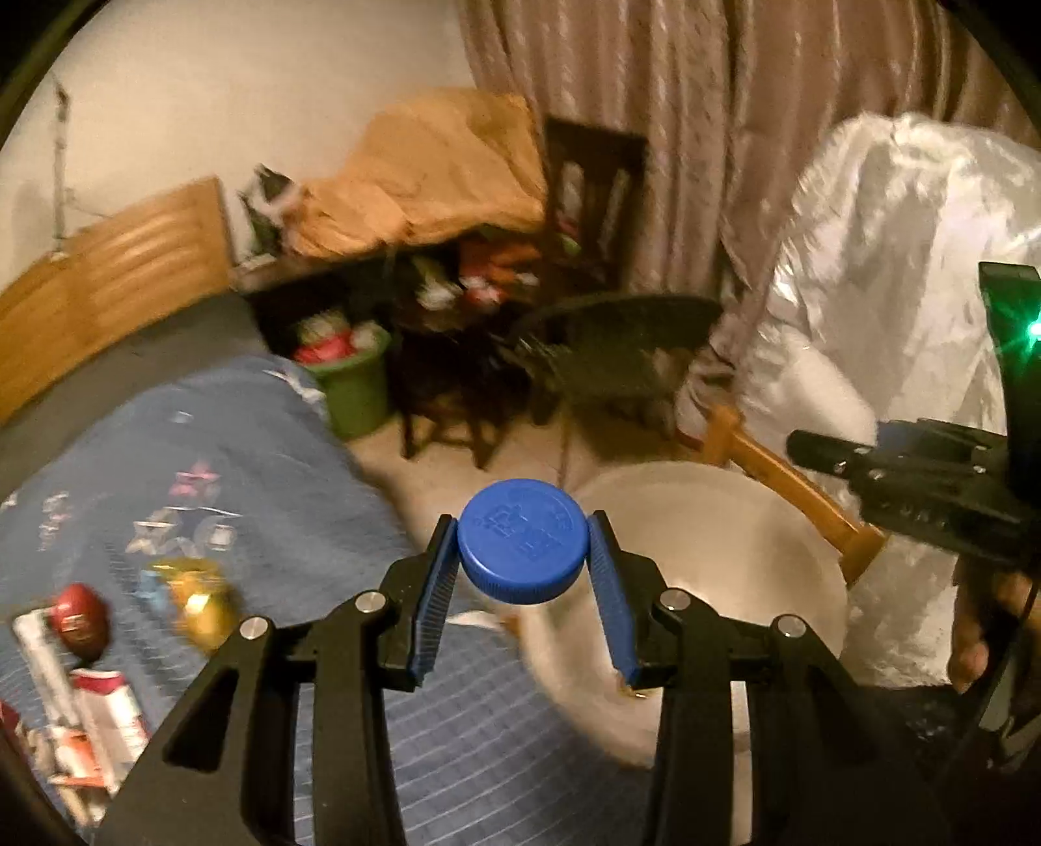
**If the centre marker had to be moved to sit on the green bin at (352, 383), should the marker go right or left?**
Left.

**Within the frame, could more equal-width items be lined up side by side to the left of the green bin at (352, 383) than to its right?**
No.

